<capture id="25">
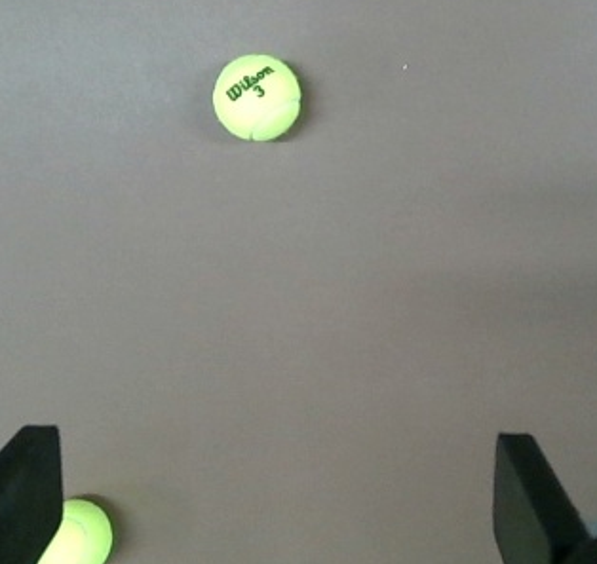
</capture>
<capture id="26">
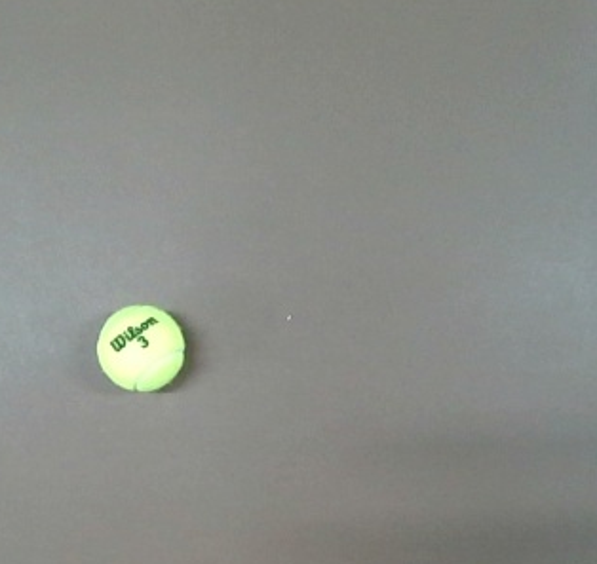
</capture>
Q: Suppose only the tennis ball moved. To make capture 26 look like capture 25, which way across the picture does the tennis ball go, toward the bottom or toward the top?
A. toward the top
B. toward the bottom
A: A. toward the top
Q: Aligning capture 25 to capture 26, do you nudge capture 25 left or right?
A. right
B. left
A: B. left
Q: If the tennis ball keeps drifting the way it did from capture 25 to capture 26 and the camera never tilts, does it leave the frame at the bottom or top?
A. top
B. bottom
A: B. bottom
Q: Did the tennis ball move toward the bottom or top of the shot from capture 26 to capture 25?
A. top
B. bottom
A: A. top
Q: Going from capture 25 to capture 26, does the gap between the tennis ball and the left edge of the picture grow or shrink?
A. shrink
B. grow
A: A. shrink
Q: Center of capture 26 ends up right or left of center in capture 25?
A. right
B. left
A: A. right
